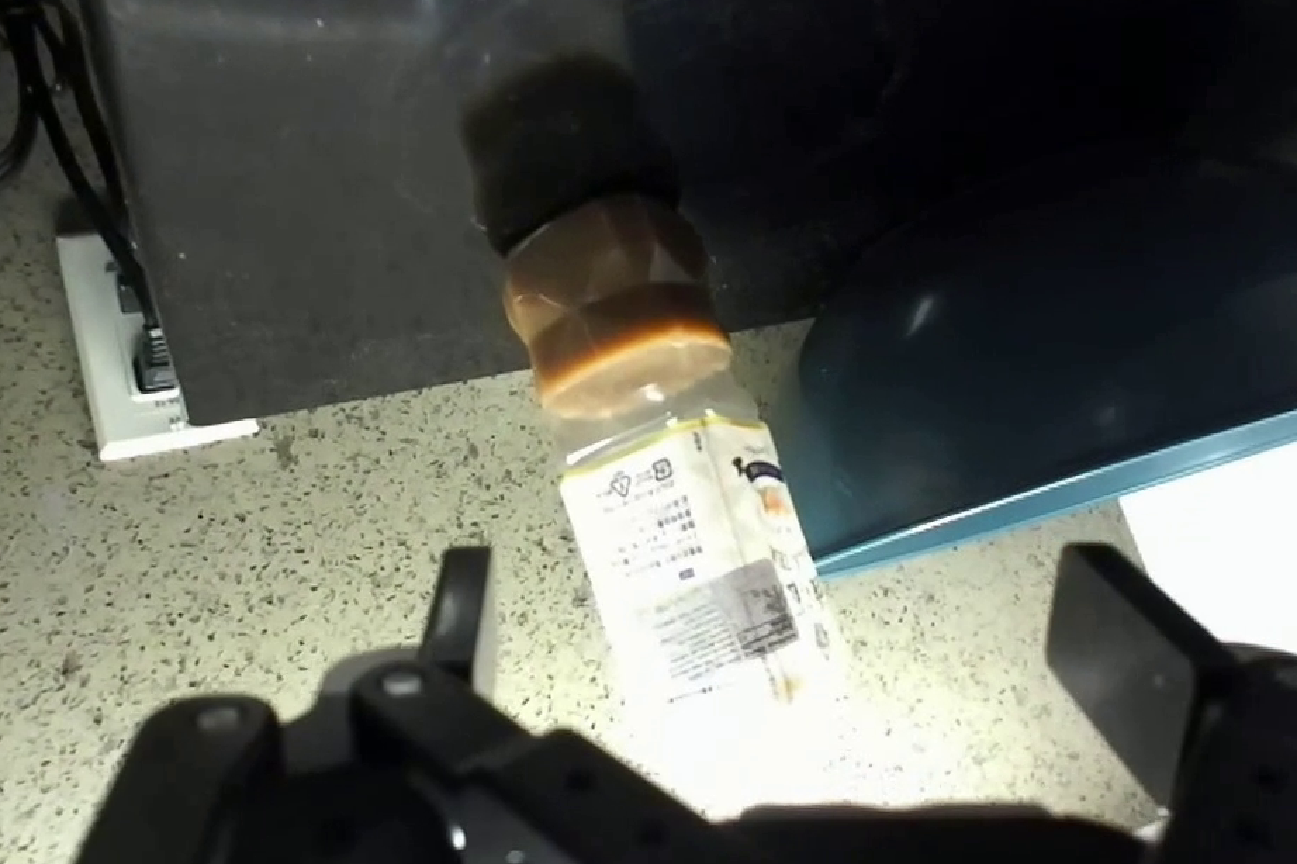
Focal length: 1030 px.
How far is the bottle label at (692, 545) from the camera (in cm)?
29.4
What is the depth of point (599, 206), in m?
0.326
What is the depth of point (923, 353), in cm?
37.3
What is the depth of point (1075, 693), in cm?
15.3
